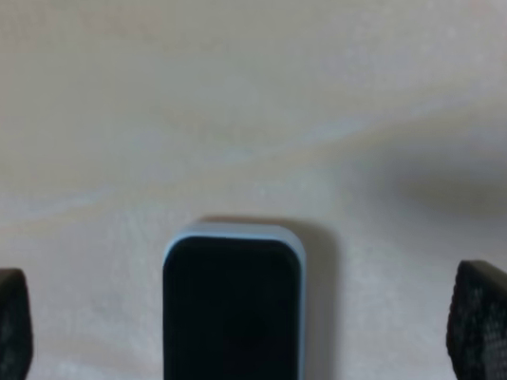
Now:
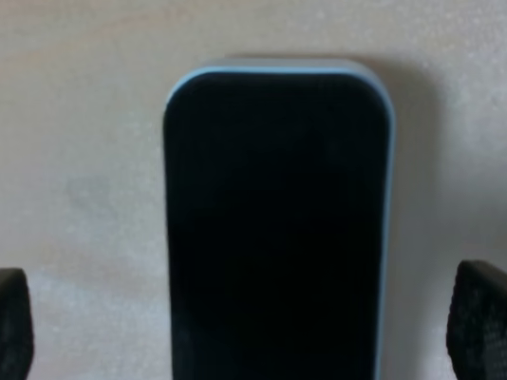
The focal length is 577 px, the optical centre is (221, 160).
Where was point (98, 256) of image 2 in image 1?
[112, 348]
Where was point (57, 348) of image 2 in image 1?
out of view
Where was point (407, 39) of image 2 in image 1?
[317, 210]
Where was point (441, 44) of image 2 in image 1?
[338, 214]
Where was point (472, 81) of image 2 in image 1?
[358, 237]
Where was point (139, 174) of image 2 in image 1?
[142, 291]
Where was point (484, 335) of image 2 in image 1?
on the gripper
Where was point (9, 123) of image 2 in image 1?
[54, 255]
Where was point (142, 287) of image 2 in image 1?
[143, 369]
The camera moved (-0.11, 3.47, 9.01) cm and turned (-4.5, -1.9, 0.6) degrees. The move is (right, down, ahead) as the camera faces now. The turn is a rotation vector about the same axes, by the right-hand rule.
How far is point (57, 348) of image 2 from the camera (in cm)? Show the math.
Match in image 1: out of view, so can't triangulate
Depth ≈ 19.7 cm
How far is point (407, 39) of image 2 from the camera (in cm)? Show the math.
Match in image 1: (317, 210)
Lens distortion: small
With the camera's turn undone = (317, 210) rotated by (4.5, 1.9, -0.6) degrees = (337, 164)
Disparity in y = 164 - 39 = 125 px
Pixels from centre = 164 - 160 = 4 px
Depth = (focal length · move down - pixels from centre · move ahead) / disparity = (577 · 3.47 - 4 · 9.01) / 125 = (2002.19 - 36.04) / 125 = 1966.15 / 125 = 15.7 cm
